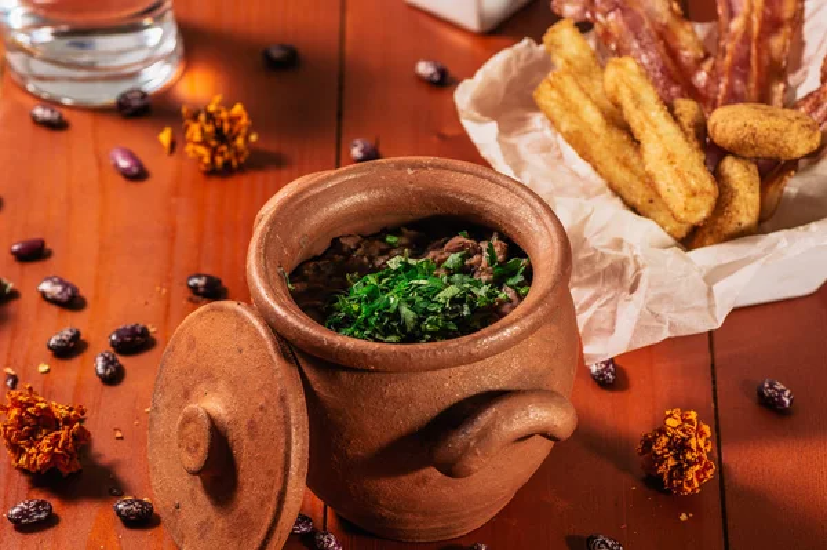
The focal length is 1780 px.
the fried cheese stick located at (604, 148) z-depth	77.5cm
the spot at (498, 94) range from camera	83.9cm
the spot at (789, 273) distance from lens	75.3cm
the pot rim located at (407, 353) distance to camera	58.4cm
Distance (the pot handle located at (503, 429), the spot at (778, 276))	21.7cm
